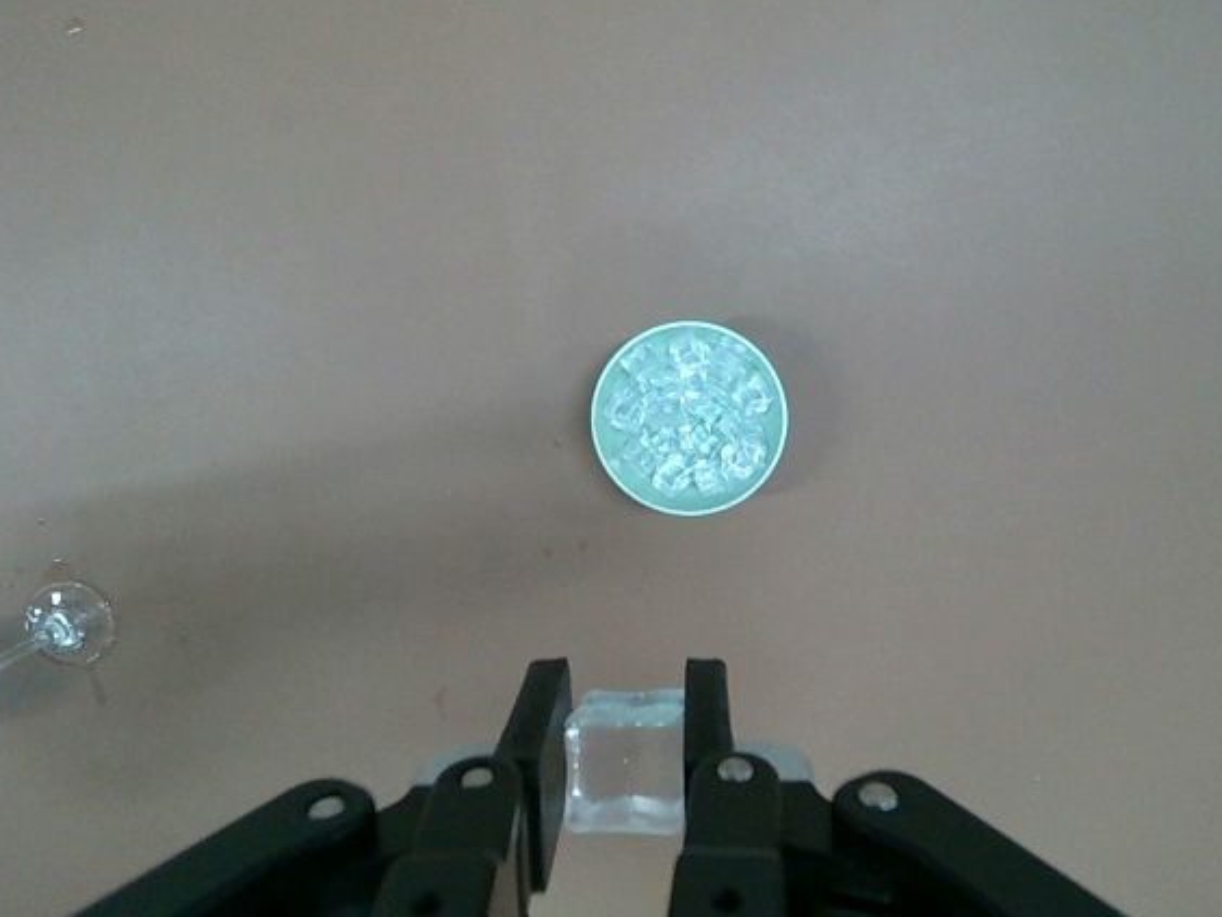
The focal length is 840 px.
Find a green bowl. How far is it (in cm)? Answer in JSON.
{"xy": [635, 484], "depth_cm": 59.7}
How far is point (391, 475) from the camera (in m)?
0.64
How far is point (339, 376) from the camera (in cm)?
63.1
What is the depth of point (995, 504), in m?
0.63
